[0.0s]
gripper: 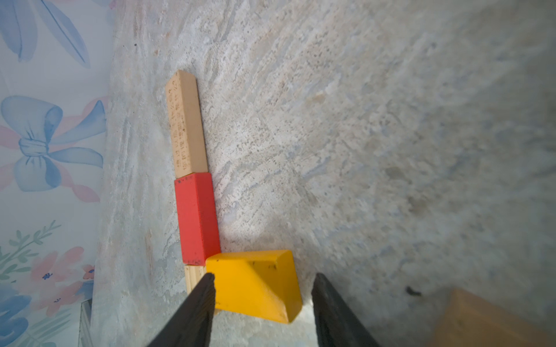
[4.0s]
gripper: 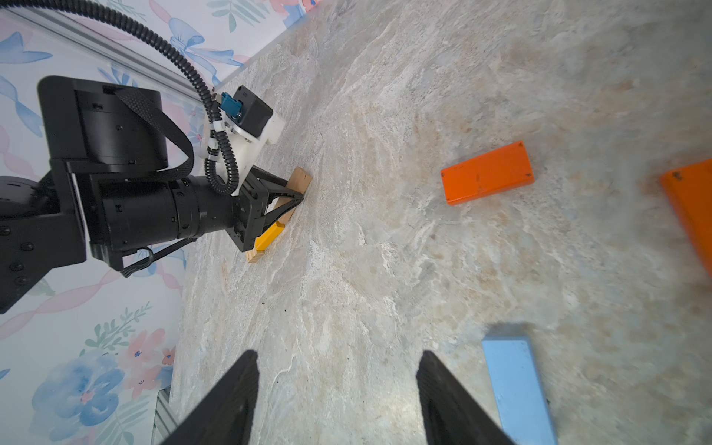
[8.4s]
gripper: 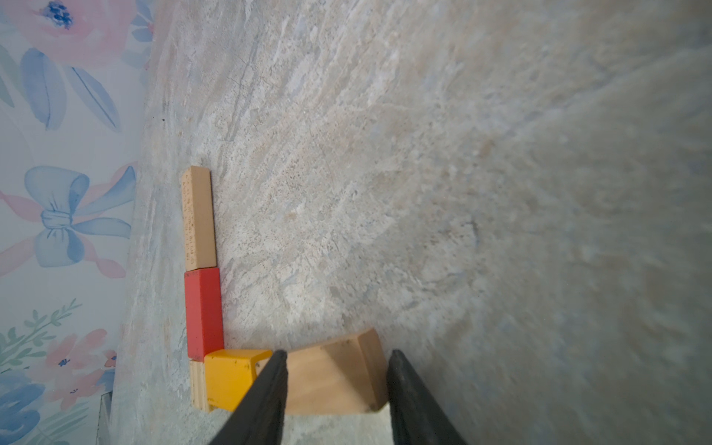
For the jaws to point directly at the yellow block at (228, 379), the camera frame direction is down.
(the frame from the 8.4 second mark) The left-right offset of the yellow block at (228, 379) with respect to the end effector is seven centimetres to the left.
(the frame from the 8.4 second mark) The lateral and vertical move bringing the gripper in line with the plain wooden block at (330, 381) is zero centimetres to the left and one centimetre down.
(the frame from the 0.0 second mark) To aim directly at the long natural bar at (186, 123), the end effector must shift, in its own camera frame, up.
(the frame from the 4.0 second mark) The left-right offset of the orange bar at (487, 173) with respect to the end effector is eleven centimetres to the right.
